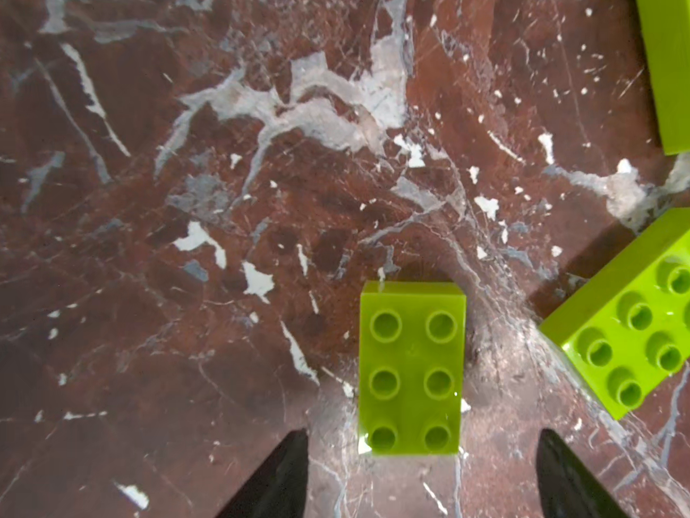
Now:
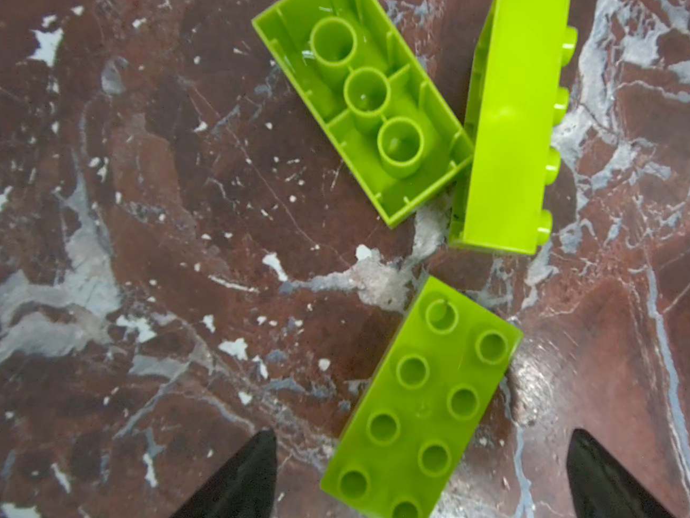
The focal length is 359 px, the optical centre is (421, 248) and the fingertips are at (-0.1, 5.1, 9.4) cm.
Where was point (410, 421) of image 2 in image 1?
[661, 321]
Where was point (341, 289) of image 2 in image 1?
[594, 192]
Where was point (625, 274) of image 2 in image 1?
out of view
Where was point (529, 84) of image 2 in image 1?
out of view
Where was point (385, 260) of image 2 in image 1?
[640, 182]
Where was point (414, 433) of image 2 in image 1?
[660, 332]
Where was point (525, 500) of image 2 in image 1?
[669, 426]
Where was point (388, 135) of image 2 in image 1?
out of view
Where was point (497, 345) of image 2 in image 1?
out of view
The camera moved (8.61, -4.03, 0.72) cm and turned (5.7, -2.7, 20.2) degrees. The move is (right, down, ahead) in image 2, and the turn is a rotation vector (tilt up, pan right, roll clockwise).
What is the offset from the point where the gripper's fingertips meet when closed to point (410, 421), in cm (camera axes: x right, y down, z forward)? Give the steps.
Same point in image 1: (661, 321)
Lens distortion: small
Corrected for the turn = (661, 321) rotated by (-5.7, 2.7, -20.2) degrees = (707, 266)
Shift in x = 707 - 410 = 297 px
Pixels from centre = 707 - 421 = 286 px
Depth = (focal length · move right - pixels from centre · move ahead) / shift = (359 · 8.61 - 286 · 0.72) / 297 = (3090.99 - 205.92) / 297 = 2885.07 / 297 = 9.7 cm
Right of the camera ≈ -0.3 cm
Down from the camera ≈ 4.4 cm
Offset = (right, down, depth) - fingertips = (-0.3, 4.4, 9.7) - (-0.1, 5.1, 9.4) = (-0.2, -0.7, 0.3) cm
Between the fingers? maybe
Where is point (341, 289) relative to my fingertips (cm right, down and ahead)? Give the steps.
Same point in image 1: (594, 192)
Lens distortion: small
Corrected for the turn = (594, 192) rotated by (-5.7, 2.7, -20.2) degrees = (587, 167)
Shift in x = 587 - 341 = 246 px
Pixels from centre = 587 - 421 = 166 px
Depth = (focal length · move right - pixels from centre · move ahead) / shift = (359 · 8.61 - 166 · 0.72) / 246 = (3090.99 - 119.52) / 246 = 2971.47 / 246 = 12.1 cm
Right of the camera = (x - centre x) · depth / focal length = (341 - 421) · 12.1 / 359 = -2.7 cm
Down from the camera = (y - centre y) · depth / focal length = (289 - 248) · 12.1 / 359 = 1.4 cm
Offset = (right, down, depth) - fingertips = (-2.7, 1.4, 12.1) - (-0.1, 5.1, 9.4) = (-2.6, -3.7, 2.7) cm
Between the fingers? no
